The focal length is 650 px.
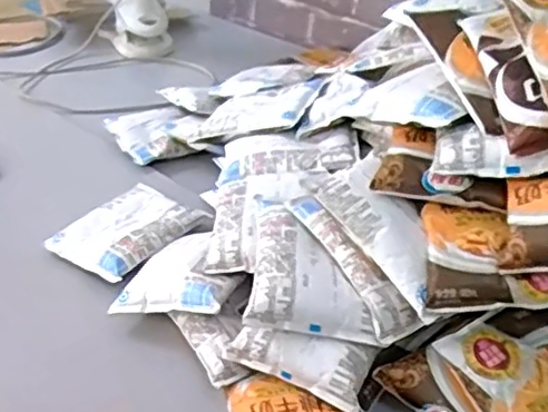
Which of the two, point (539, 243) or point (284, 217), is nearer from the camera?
point (539, 243)

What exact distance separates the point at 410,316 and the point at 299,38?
2.227 ft

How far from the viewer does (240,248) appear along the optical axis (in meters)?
0.509

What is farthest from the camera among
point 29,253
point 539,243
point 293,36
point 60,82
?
point 293,36

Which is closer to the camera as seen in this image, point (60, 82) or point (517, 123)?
point (517, 123)

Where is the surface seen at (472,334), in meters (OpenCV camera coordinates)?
(0.127, 0.086, 0.449)

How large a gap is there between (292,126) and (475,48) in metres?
0.207

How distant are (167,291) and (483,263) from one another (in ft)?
0.724

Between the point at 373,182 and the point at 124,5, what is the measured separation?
657mm

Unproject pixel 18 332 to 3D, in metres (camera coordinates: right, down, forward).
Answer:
(-0.208, 0.102, 0.497)

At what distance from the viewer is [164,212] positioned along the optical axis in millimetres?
606

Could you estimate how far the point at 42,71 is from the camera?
937 millimetres

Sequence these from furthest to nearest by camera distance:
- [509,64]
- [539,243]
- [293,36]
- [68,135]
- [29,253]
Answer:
[293,36]
[68,135]
[29,253]
[509,64]
[539,243]

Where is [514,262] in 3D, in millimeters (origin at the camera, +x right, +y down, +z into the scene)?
(141, 36, 423)

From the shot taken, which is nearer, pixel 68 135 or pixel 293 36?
pixel 68 135

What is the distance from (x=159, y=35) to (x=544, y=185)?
706 mm

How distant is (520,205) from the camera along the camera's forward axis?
0.434 meters

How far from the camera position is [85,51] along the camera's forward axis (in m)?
1.007

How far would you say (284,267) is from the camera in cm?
45.5

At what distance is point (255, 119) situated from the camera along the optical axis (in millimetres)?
682

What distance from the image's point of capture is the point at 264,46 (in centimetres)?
108.3

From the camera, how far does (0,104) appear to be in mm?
862

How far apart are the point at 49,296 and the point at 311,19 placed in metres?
0.632
